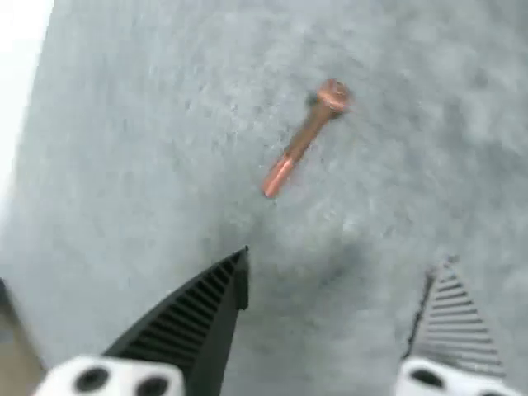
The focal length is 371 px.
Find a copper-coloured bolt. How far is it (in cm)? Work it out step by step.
Pixel: (301, 144)
Opposite edges: (265, 178), (343, 84)
Span in pixels = sqrt((343 - 265)^2 + (178 - 84)^2) = 122 px
Actual span ≈ 7.0 cm
Depth = focal length * actual span / span in pixels = 371 * 7.0 / 122 = 21.3 cm
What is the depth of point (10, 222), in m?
0.452
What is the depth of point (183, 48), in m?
0.253
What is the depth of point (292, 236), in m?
0.221
